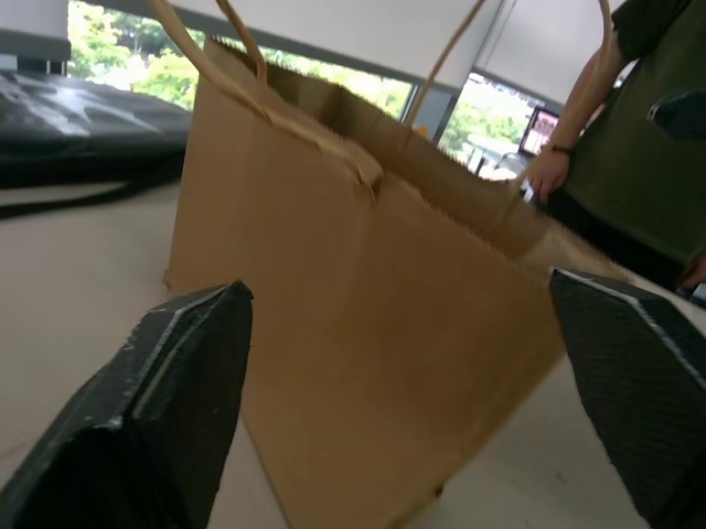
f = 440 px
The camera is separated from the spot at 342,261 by 151 mm.
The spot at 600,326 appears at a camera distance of 80 mm.
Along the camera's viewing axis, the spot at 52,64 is 602 mm out.
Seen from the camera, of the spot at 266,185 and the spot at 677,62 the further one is the spot at 677,62.
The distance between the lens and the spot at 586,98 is 929 mm.
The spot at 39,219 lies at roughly 326 mm from the camera.
